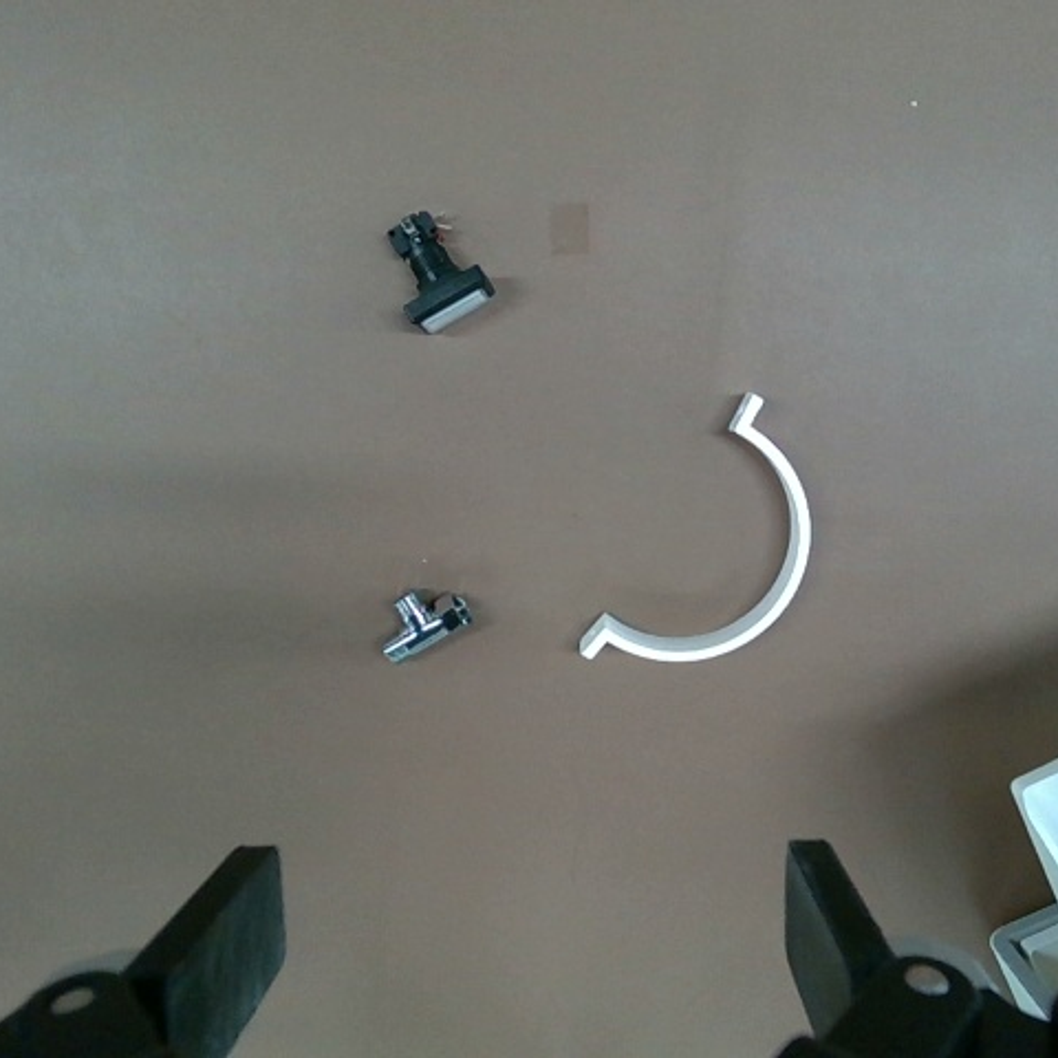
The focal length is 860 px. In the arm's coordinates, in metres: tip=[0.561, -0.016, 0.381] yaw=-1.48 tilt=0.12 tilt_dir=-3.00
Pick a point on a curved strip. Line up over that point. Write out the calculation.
Curved strip: at (609, 633)
Where the gripper would land: (572, 510)
Offset right in the picture: about 0.021 m
Offset up in the picture: about -0.077 m
Picture right, in the arm's axes = (cos(yaw), sin(yaw)) = (cos(-1.48), sin(-1.48)) = (0.091, -0.996)
Picture up, in the arm's axes = (-sin(yaw), cos(yaw)) = (0.996, 0.091)
Move = offset right * picture right + offset up * picture up = 0.021 * (0.091, -0.996) + (-0.077) * (0.996, 0.091) = (-0.075, -0.028) m
New position = tip + move = (0.561, -0.016) + (-0.075, -0.028) = (0.486, -0.044) m
Length of the move = sqrt((-0.075)^2 + (-0.028)^2) = 0.080 m
Lined up before the move (within 0.02 m)? 0.080 >= 0.02, so no
